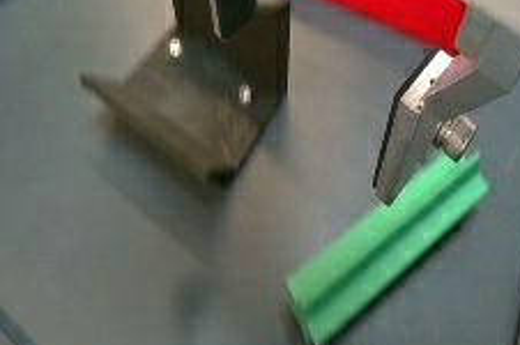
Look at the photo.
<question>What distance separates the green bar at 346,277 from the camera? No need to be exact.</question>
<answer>216mm</answer>
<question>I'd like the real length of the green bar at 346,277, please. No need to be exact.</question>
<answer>149mm</answer>
